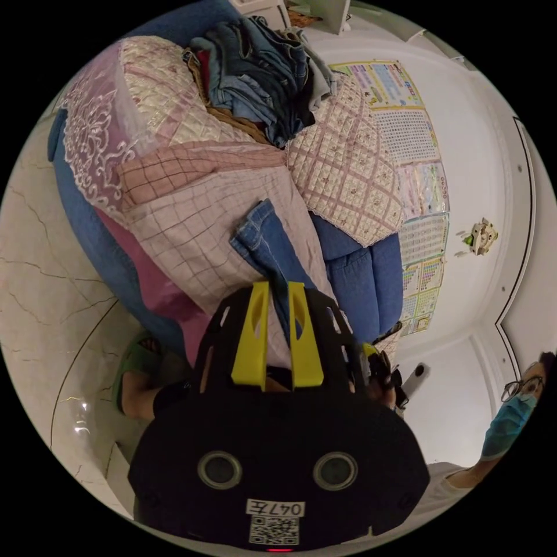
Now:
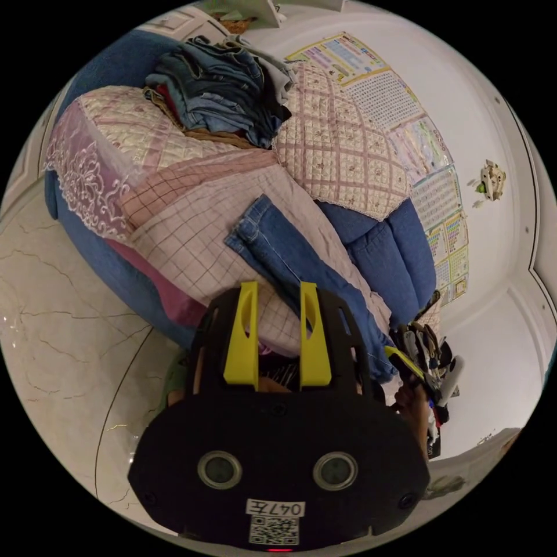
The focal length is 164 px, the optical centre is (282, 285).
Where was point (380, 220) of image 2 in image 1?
[364, 246]
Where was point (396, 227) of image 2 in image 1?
[377, 256]
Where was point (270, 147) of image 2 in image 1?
[283, 147]
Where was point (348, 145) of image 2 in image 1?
[357, 168]
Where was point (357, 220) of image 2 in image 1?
[343, 241]
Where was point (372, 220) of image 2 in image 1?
[356, 244]
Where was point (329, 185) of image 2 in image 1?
[328, 201]
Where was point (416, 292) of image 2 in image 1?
[379, 319]
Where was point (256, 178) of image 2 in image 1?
[263, 178]
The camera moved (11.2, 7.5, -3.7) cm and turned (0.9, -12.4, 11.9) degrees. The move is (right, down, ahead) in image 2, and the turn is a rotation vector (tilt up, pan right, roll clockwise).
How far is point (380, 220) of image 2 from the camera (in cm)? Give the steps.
In image 1: (364, 246)
Lens distortion: too large to triangulate
Depth by eye ≈ 166.6 cm
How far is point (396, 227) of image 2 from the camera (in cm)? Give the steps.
In image 1: (377, 256)
Lens distortion: too large to triangulate
Depth by eye ≈ 172.8 cm
